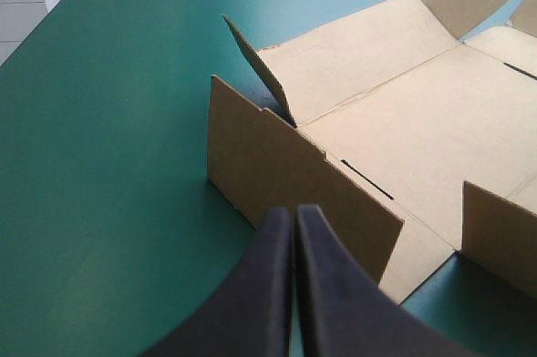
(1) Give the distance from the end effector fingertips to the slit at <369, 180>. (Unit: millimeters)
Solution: 282 millimeters
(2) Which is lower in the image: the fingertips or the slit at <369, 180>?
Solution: the fingertips
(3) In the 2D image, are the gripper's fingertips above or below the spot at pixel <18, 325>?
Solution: above
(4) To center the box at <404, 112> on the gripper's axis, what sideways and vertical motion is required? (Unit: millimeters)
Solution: right by 124 millimeters / down by 87 millimeters
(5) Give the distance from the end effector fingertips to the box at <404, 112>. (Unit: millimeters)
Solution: 376 millimeters
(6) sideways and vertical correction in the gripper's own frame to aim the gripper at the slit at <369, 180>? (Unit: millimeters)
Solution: right by 72 millimeters / down by 116 millimeters
